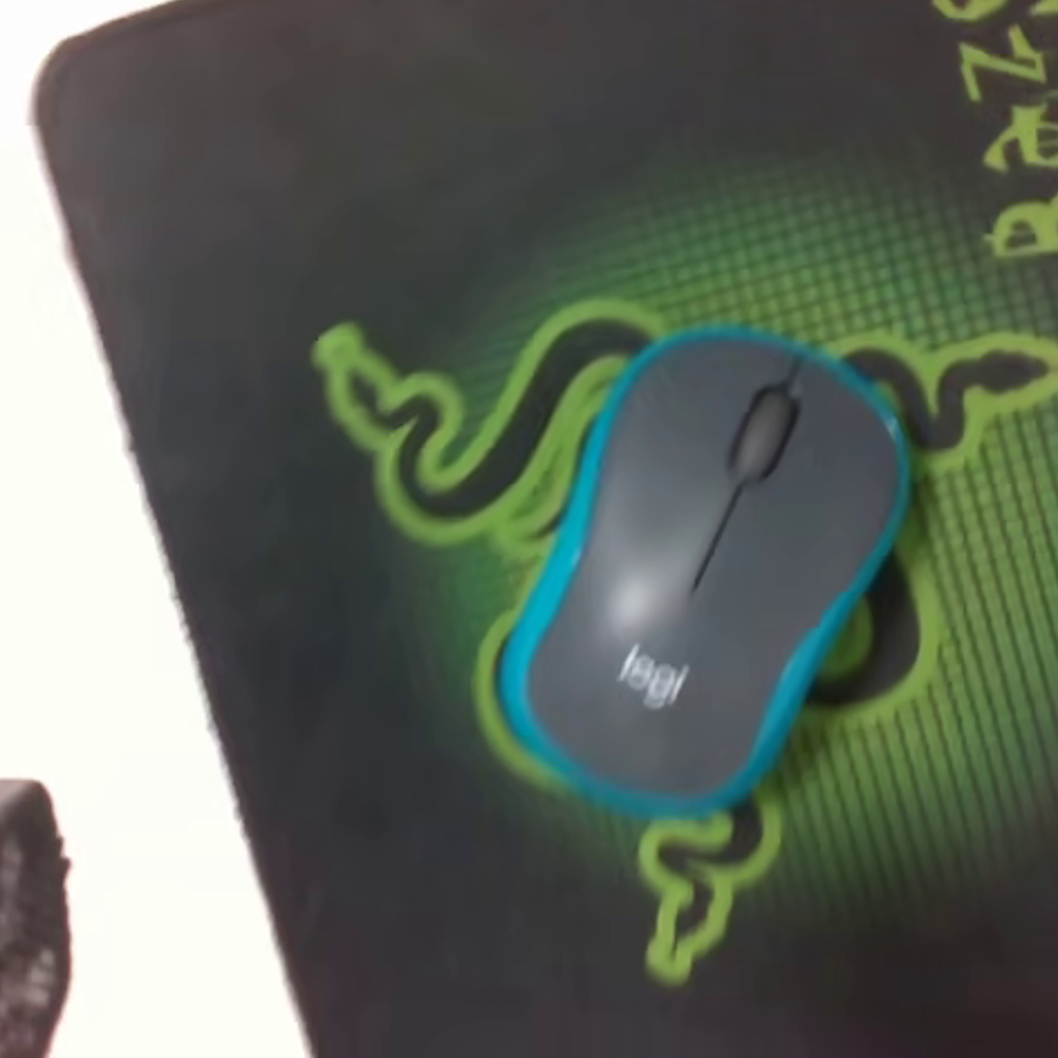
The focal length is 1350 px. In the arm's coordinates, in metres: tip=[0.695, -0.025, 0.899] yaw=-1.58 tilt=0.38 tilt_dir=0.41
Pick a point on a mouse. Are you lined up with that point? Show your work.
Mouse: at (736, 514)
Where the gripper would land: (660, 668)
Offset right in the picture ≈ 0.014 m
Offset up in the picture ≈ 0.028 m
Picture right, in the arm's axes = (cos(yaw), sin(yaw)) = (cos(-1.58), sin(-1.58)) = (-0.009, -1.000)
Picture up, in the arm's axes = (-sin(yaw), cos(yaw)) = (1.000, -0.009)
Move = offset right · picture right + offset up · picture up = 0.014 · (-0.009, -1.000) + 0.028 · (1.000, -0.009) = (0.028, -0.014) m
New position = tip + move = (0.695, -0.025) + (0.028, -0.014) = (0.723, -0.039) m
Distance to move = √(0.028² + (-0.014)²) = 0.031 m
Lined up (within 0.02 m)? 0.031 ≥ 0.02, so no
